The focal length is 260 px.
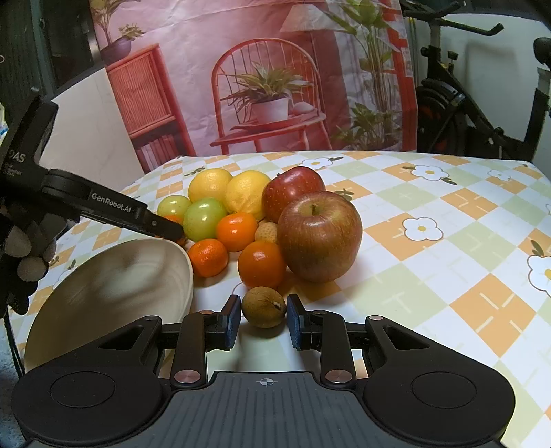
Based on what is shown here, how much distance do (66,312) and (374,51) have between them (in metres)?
1.243

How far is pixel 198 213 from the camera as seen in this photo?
0.831ft

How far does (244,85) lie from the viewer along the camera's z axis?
79.1 cm

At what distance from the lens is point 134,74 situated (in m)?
0.664

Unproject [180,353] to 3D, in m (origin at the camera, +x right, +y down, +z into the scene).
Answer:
(-0.025, 0.033, 0.069)

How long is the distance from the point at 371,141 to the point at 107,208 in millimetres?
1115

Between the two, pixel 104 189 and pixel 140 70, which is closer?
pixel 104 189

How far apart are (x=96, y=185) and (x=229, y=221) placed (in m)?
0.122

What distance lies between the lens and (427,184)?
0.869 feet

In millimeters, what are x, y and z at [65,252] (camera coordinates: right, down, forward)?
(-358, 20, 365)

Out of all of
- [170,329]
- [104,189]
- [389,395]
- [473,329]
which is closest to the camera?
[389,395]

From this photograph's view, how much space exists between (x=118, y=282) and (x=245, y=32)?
89.1cm

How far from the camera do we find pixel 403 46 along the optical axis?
2.525 ft

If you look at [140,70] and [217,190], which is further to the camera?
[140,70]

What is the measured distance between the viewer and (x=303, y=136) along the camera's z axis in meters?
0.943

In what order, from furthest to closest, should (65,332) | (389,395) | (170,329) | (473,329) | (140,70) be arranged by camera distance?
(140,70)
(65,332)
(473,329)
(170,329)
(389,395)

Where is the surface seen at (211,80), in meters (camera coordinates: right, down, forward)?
(-0.180, -0.557, 0.754)

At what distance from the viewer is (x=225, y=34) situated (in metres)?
0.668

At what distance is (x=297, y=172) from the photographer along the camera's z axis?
0.719 ft

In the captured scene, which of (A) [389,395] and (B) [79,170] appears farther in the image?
(B) [79,170]

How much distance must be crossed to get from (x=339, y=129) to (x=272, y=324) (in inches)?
39.62

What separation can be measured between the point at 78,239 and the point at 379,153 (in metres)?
0.557

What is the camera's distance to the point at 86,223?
44.6 centimetres
